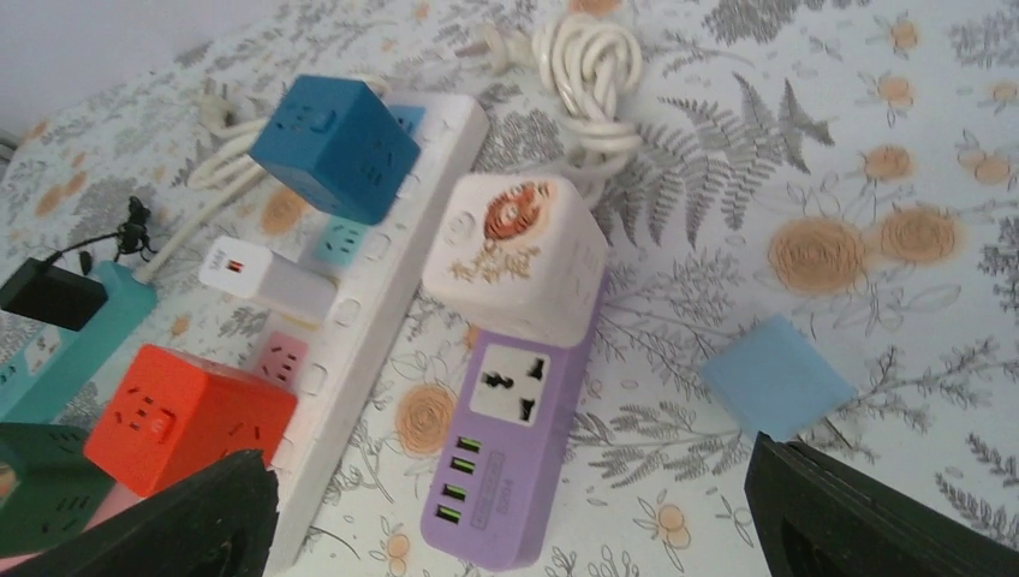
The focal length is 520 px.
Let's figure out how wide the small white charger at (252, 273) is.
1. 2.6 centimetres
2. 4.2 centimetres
1.
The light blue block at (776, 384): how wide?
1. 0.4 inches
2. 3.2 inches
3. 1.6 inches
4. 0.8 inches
3.
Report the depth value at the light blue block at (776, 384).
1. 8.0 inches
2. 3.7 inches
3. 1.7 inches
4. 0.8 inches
1.
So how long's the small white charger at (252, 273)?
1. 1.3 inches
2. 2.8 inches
2.
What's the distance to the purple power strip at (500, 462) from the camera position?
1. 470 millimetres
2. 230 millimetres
2.
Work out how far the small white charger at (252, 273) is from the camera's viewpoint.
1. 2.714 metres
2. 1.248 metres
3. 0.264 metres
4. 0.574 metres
3.
